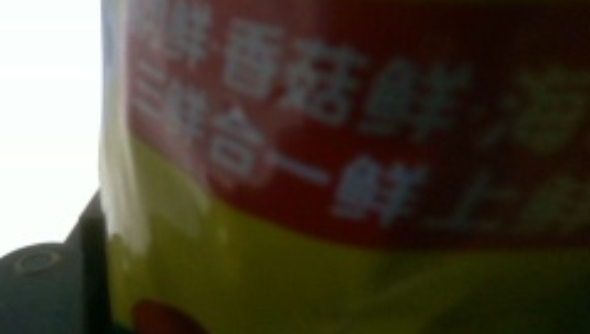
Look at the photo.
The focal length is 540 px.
Please give distance of pixel (x=57, y=205) from pixel (x=1, y=229). Use cm.
About 5.7 cm.
Along the optical axis, what's the offset from pixel (x=62, y=286) to pixel (x=47, y=30) (cm)?
About 22.0 cm.
Which one is more distant from the lens: pixel (x=57, y=158) or pixel (x=25, y=116)?
Pixel (x=57, y=158).
How far does pixel (x=1, y=229) lie from the point of view of this shot (cm)?
About 36.2 cm.
What's the distance to pixel (x=57, y=205) from the camera position (cm)?
About 41.5 cm.
Is the gap between the camera and pixel (x=52, y=182) smaller than 80 cm?
Yes.
Compute the norm of the vector from pixel (x=47, y=30) to pixel (x=57, y=158). Use cm.
About 11.6 cm.
